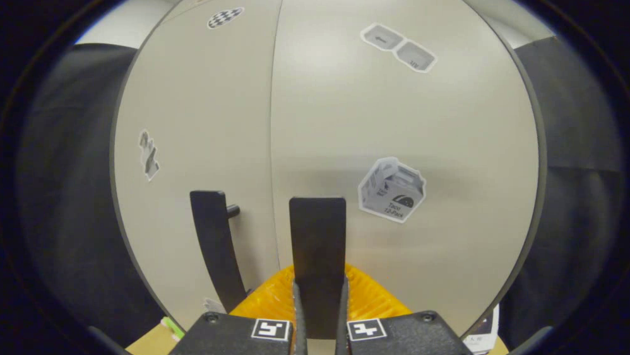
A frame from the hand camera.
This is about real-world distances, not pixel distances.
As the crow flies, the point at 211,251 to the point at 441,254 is 185mm.
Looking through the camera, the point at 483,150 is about 121mm away.
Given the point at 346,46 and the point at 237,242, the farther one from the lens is the point at 237,242.
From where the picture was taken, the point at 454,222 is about 132mm away.
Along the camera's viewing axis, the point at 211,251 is 126mm out.
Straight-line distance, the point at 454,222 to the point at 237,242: 185mm.
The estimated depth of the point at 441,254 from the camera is 136mm.
